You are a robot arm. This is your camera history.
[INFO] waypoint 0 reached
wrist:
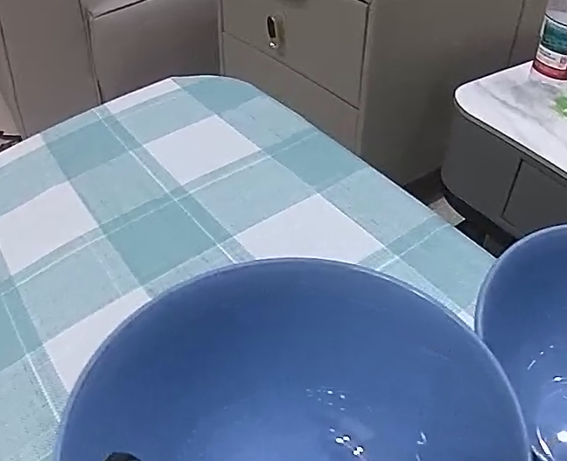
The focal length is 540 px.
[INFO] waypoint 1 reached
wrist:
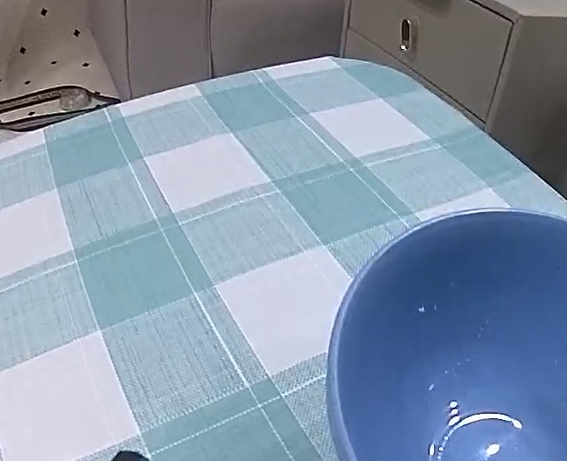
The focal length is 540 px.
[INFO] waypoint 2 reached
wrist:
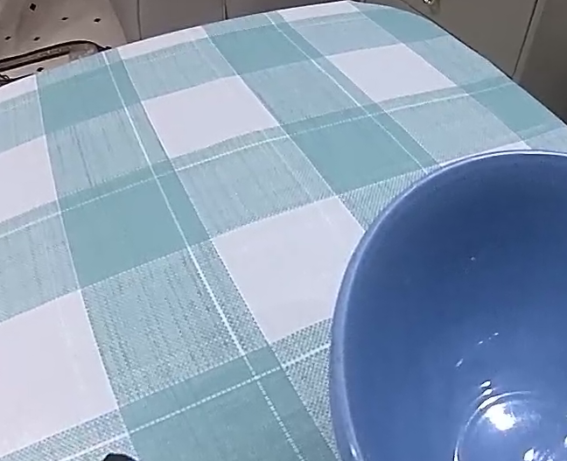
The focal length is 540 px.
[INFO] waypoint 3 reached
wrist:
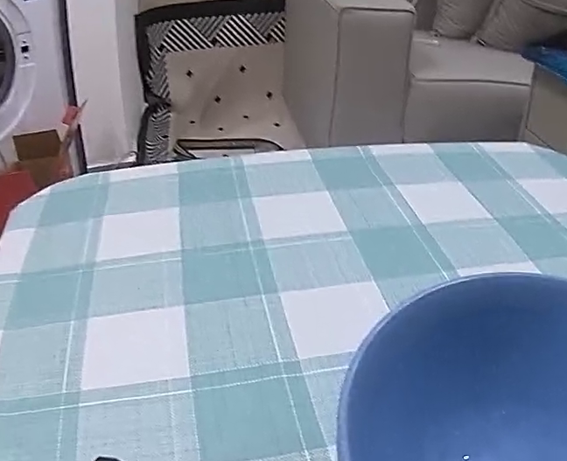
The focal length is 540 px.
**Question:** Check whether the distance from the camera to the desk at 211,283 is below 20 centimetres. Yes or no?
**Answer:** no

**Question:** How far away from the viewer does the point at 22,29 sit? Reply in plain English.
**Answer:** Roughly 118.7 centimetres.

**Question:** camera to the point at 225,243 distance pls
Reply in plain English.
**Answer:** It's roughly 46.6 centimetres from the lens.

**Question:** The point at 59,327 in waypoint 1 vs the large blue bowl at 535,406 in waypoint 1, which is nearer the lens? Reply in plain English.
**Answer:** The large blue bowl at 535,406 in waypoint 1, by the look of it.

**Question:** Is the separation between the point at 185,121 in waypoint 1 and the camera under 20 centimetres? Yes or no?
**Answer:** no

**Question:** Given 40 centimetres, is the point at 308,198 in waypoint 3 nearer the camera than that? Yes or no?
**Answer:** no

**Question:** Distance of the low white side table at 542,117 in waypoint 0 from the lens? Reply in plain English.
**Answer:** Close to 67.0 centimetres.

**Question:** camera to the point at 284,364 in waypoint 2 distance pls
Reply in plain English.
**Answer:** The depth is 23.0 centimetres.

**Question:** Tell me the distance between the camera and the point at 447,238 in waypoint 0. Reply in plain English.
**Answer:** That's 36.9 centimetres.

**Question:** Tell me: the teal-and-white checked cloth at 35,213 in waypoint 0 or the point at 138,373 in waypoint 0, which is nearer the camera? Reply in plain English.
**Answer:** The point at 138,373 in waypoint 0, it seems.

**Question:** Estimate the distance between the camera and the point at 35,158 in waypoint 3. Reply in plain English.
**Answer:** 133.3 centimetres from the camera.

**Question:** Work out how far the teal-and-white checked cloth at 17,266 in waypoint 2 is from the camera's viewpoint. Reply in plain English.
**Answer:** Somewhere near 27.1 centimetres.

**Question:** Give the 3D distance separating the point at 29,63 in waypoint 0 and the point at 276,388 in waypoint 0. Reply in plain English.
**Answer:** Roughly 100.9 centimetres.

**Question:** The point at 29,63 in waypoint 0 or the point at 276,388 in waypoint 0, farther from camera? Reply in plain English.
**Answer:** That would be the point at 29,63 in waypoint 0.

